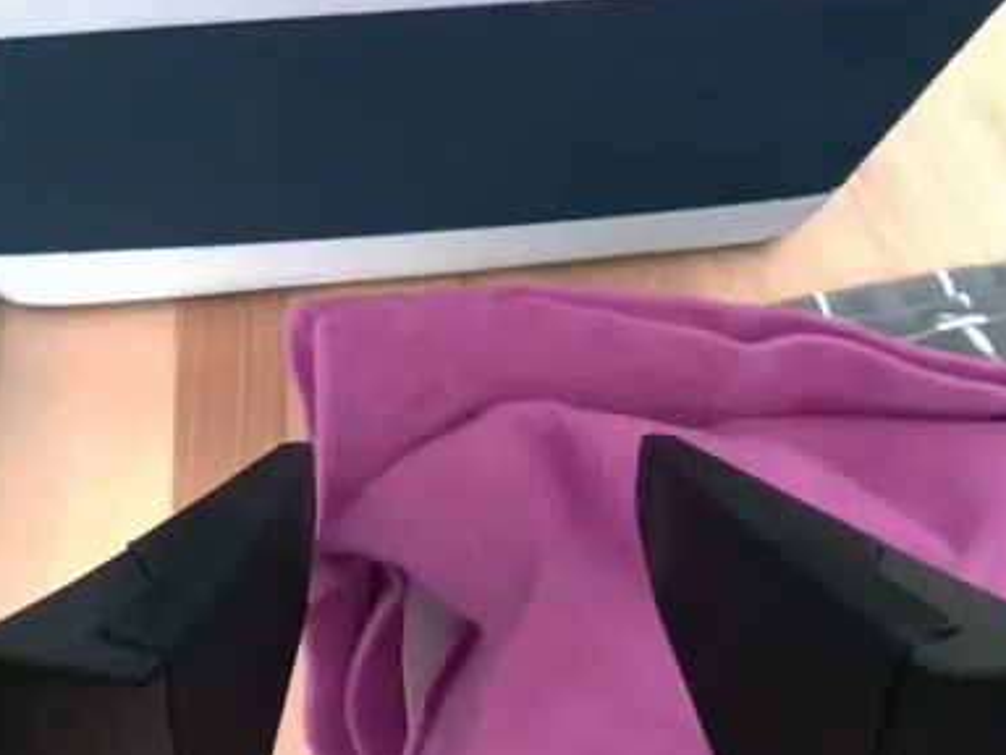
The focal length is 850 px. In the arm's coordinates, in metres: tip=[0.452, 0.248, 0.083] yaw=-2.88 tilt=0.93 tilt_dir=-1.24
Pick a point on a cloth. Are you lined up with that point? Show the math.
Cloth: pixel (575, 536)
Spot straight below the gripper: (493, 596)
Error right in the image ≈ 0.015 m
Error up in the image ≈ 0.010 m
Image right, in the arm's axes = (cos(yaw), sin(yaw)) = (cos(-2.88), sin(-2.88)) = (-0.966, -0.259)
Image up, in the arm's axes = (-sin(yaw), cos(yaw)) = (0.259, -0.966)
Move = error right × image right + error up × image up = 0.015 × (-0.966, -0.259) + 0.010 × (0.259, -0.966) = (-0.012, -0.014) m
New position = tip + move = (0.452, 0.248) + (-0.012, -0.014) = (0.440, 0.234) m
Length of the move = √((-0.012)² + (-0.014)²) = 0.018 m
Lined up (within 0.02 m)? 0.018 < 0.02, so yes
